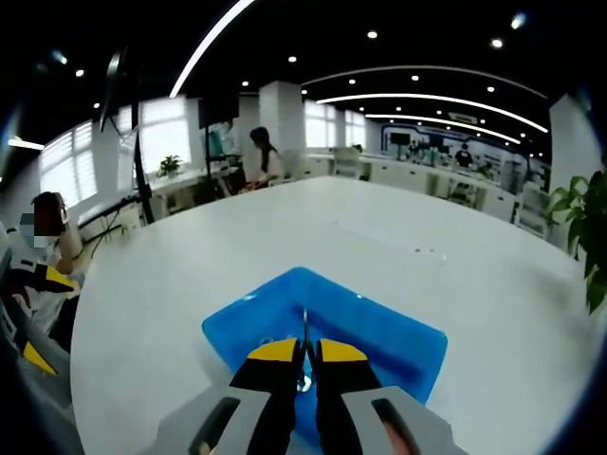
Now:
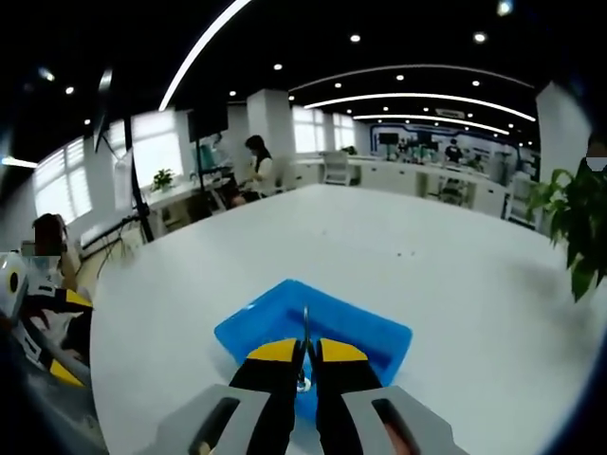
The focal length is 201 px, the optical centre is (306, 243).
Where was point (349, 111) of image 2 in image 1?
[361, 109]
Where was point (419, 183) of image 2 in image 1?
[429, 185]
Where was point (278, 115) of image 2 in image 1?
[290, 108]
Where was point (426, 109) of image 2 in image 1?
[439, 112]
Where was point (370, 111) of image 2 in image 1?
[382, 110]
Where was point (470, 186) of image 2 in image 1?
[479, 192]
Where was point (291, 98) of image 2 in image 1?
[304, 92]
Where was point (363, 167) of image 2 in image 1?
[374, 165]
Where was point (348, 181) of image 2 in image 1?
[357, 178]
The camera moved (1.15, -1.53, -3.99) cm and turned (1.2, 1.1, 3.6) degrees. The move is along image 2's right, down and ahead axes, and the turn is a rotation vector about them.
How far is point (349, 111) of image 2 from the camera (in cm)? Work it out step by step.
In image 1: (361, 109)
Lens distortion: too large to triangulate
Depth by eye ≈ 527.9 cm
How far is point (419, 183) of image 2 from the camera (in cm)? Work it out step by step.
In image 1: (429, 185)
Lens distortion: too large to triangulate
Depth by eye ≈ 232.9 cm
